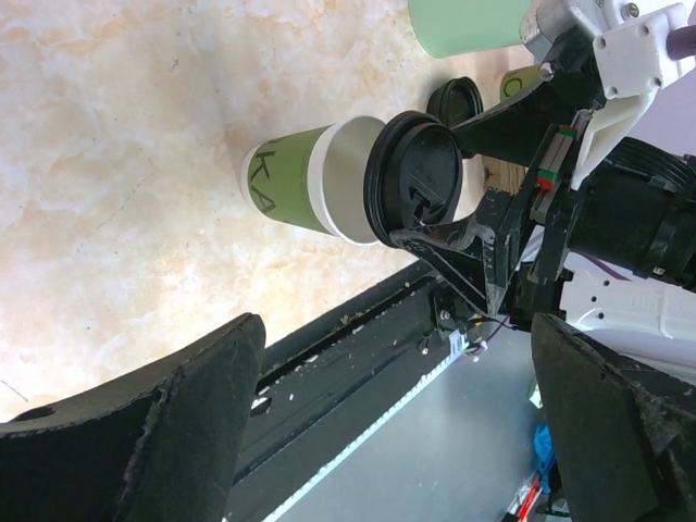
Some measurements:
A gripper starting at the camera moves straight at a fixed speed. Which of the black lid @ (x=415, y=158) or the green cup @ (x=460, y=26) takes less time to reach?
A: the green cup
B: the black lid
B
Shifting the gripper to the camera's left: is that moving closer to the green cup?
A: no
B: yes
A
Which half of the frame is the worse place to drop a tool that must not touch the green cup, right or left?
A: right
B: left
A
